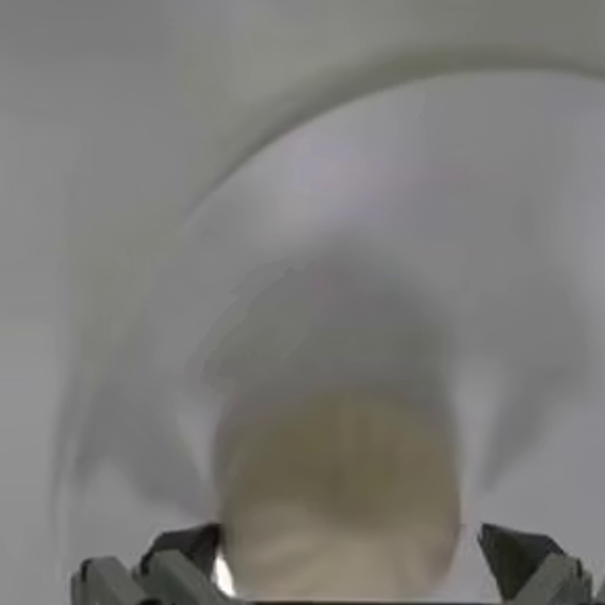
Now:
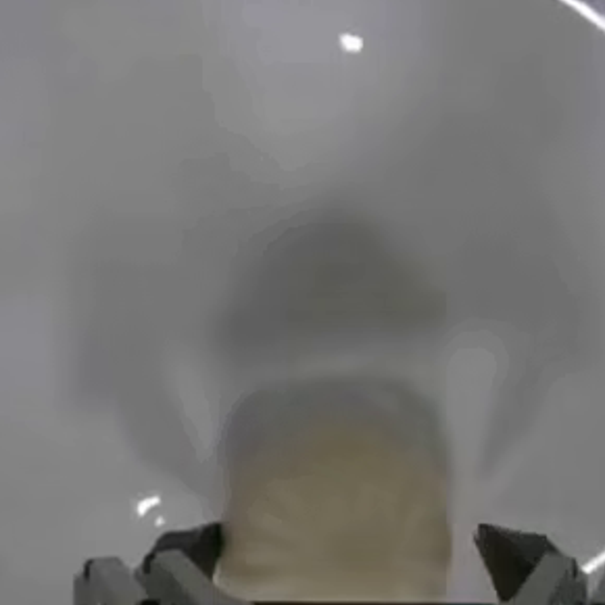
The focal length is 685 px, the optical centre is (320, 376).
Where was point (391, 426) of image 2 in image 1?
out of view
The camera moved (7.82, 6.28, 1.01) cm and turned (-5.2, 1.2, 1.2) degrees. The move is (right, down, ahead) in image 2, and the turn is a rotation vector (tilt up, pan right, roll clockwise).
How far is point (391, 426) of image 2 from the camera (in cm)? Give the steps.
Same point in image 1: out of view, so can't triangulate
Estimated depth ≈ 25.9 cm
